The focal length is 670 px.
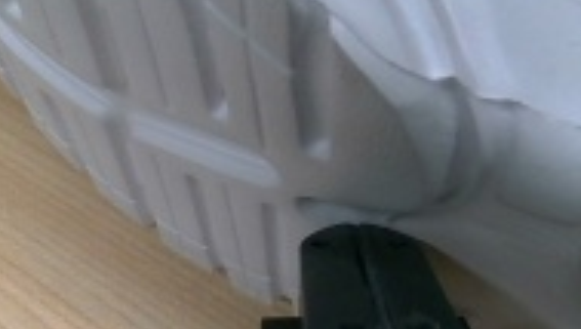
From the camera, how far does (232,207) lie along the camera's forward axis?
0.110m

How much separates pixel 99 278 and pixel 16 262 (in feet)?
0.062

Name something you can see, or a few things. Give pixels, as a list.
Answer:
- ribbed white sole (570, 93)

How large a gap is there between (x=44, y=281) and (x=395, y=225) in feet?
0.274

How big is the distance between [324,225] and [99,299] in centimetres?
6.3

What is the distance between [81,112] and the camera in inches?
4.94

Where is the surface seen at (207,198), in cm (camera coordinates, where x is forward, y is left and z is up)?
(11.3, 1.4, -0.6)

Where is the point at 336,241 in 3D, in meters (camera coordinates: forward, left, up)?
(0.101, -0.007, -0.012)

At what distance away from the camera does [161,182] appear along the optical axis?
13.0 centimetres

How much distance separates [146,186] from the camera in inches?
5.09

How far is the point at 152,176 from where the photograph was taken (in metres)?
0.130

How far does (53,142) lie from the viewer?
14.5 centimetres

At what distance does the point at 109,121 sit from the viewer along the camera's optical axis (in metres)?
0.124

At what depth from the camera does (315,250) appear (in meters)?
0.097

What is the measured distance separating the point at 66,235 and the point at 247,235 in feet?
0.178
